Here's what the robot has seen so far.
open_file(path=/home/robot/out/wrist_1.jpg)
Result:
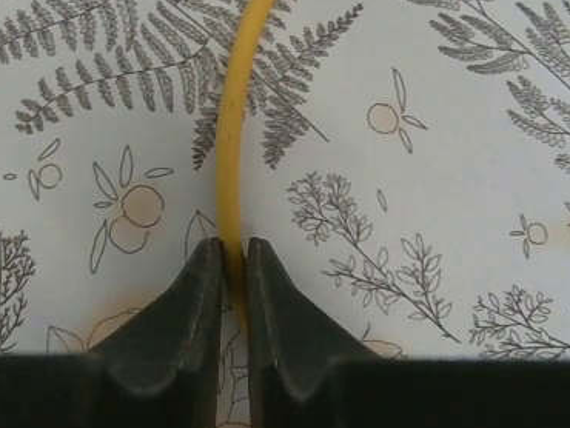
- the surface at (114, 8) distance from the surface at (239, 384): 4in
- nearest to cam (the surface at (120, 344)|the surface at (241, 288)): The surface at (120, 344)
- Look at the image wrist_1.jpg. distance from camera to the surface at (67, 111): 6in
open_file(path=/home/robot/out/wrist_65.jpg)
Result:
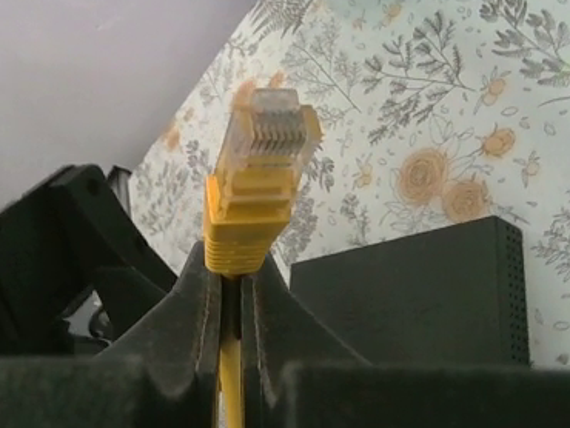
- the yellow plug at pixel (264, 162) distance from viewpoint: 3in
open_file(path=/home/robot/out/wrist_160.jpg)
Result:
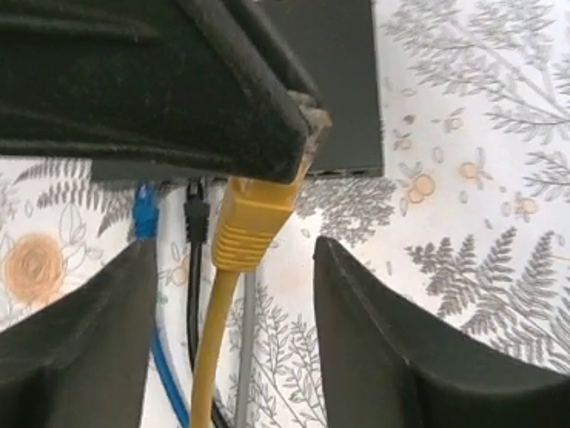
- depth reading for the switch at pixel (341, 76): 12in
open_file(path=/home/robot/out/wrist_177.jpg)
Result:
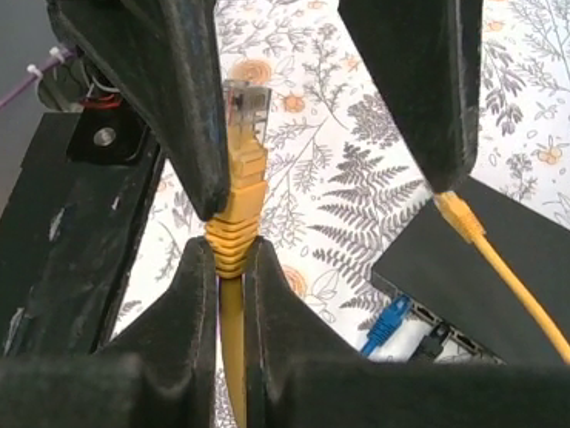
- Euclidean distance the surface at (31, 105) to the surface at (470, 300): 17in
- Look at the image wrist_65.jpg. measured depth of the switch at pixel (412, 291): 13in
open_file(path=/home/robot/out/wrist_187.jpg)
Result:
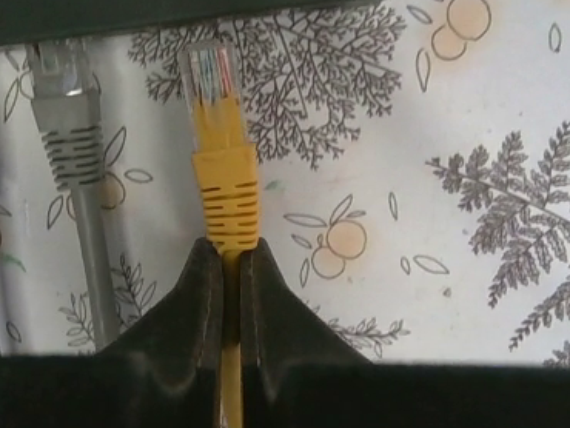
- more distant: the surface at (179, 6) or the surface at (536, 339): The surface at (536, 339)
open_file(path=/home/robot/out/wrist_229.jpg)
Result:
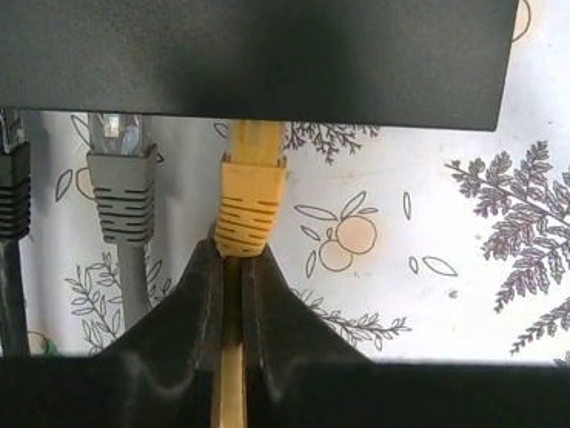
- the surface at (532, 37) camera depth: 5in
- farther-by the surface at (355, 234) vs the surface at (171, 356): 3in
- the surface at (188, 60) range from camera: 4in
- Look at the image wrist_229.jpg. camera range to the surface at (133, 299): 6in
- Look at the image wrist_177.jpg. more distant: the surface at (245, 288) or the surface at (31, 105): The surface at (31, 105)
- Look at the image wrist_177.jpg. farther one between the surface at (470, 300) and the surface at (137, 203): The surface at (137, 203)
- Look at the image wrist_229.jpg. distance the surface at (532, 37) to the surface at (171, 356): 4in
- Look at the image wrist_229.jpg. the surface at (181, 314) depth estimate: 4in
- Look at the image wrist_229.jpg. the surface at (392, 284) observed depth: 6in
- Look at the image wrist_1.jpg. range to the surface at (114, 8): 6in
